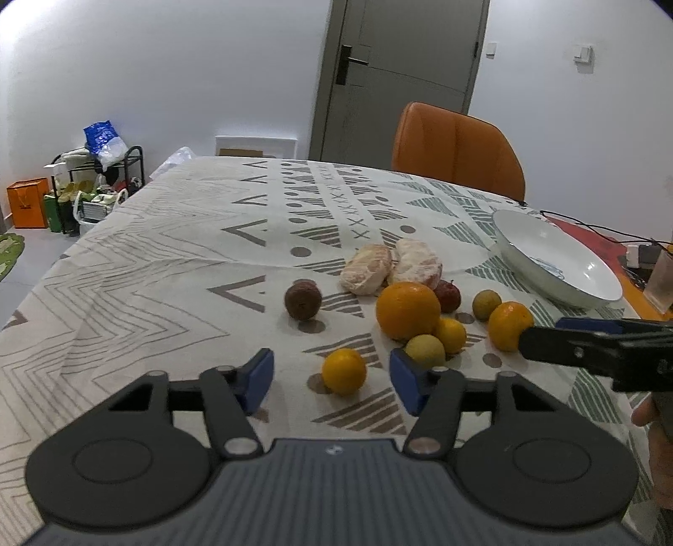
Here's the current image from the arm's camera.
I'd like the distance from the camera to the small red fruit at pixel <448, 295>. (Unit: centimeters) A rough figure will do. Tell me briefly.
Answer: Close to 24cm.
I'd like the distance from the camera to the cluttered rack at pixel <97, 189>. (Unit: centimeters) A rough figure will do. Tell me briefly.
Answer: Close to 130cm.
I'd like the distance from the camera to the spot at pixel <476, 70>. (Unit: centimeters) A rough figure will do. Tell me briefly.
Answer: Close to 140cm.
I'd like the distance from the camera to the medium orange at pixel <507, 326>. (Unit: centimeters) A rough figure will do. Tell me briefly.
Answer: Close to 20cm.
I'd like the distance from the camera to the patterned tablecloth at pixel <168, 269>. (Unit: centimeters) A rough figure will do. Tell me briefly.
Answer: Close to 23cm.
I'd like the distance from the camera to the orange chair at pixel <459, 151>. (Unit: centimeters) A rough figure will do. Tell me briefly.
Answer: Close to 83cm.
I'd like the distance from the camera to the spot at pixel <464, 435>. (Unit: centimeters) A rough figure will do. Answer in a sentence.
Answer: It's roughly 15cm from the lens.
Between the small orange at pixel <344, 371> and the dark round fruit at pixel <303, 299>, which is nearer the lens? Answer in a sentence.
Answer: The small orange is closest.
